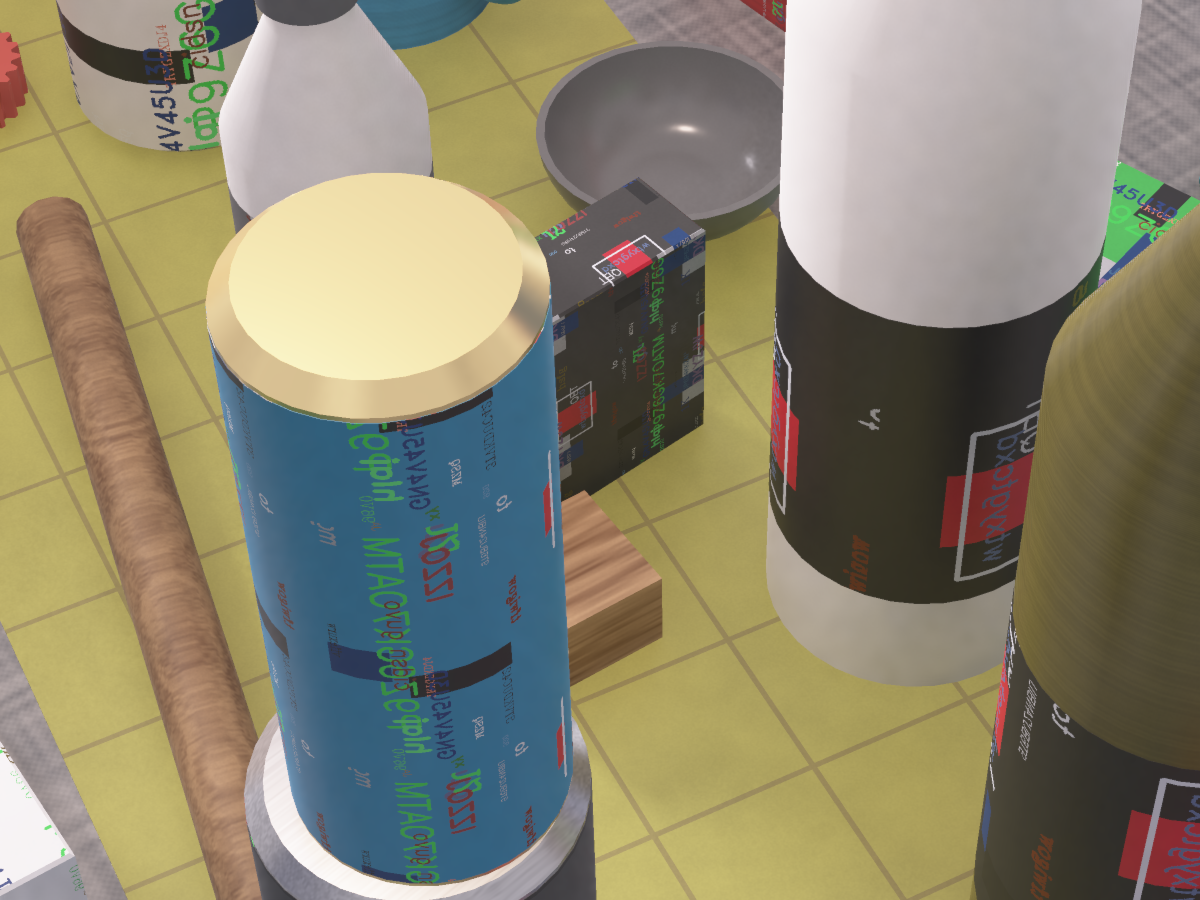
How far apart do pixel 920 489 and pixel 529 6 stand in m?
0.354

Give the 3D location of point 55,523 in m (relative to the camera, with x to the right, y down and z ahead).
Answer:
(-0.174, 0.023, 0.892)

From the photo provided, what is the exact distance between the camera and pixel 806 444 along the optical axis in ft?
2.584

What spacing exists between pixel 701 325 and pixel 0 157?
0.944 ft

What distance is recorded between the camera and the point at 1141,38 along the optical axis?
1040 millimetres

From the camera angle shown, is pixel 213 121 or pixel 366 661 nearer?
pixel 366 661

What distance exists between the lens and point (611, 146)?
0.996 metres

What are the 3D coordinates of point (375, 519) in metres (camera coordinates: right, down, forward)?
(-0.034, 0.011, 0.430)

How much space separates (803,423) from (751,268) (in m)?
0.187

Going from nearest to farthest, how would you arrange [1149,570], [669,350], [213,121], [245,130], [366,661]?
[366,661]
[1149,570]
[245,130]
[669,350]
[213,121]

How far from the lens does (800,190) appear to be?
72.5cm

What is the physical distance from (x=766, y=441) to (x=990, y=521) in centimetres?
13.4

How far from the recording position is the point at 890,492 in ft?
2.554

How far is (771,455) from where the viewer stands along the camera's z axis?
826mm

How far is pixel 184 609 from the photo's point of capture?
835mm

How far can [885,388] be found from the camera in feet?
2.455

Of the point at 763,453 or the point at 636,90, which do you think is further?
the point at 636,90

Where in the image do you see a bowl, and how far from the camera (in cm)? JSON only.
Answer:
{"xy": [668, 131], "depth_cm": 100.1}
